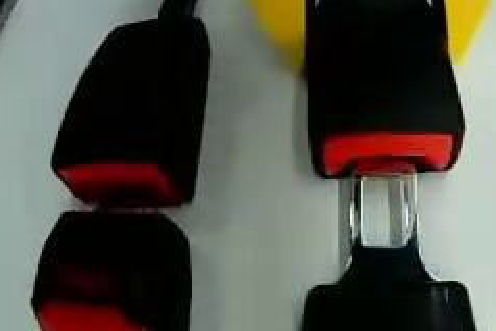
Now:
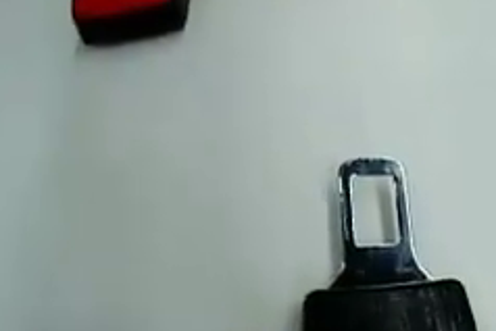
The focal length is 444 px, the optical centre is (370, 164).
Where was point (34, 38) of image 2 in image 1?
[9, 284]
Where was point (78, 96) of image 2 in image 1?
out of view
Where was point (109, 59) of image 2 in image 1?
out of view
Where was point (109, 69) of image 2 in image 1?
out of view
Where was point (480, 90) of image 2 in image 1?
out of view
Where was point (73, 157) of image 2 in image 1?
out of view
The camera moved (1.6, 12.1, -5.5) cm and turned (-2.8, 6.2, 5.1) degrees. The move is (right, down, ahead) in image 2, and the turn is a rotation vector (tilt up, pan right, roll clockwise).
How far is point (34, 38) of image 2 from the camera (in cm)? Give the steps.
In image 1: (9, 284)
Lens distortion: too large to triangulate
Depth by eye: about 17.2 cm
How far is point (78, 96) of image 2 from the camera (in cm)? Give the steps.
In image 1: out of view, so can't triangulate
Depth by eye: about 16.2 cm
